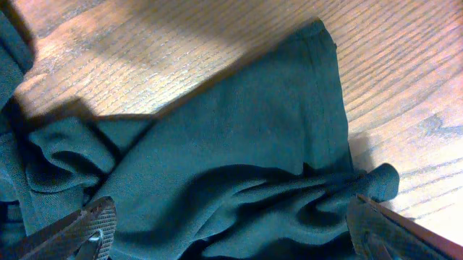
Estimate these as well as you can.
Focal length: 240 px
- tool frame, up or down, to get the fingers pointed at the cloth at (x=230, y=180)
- Down
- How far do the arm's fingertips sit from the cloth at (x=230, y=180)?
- About 8.9cm
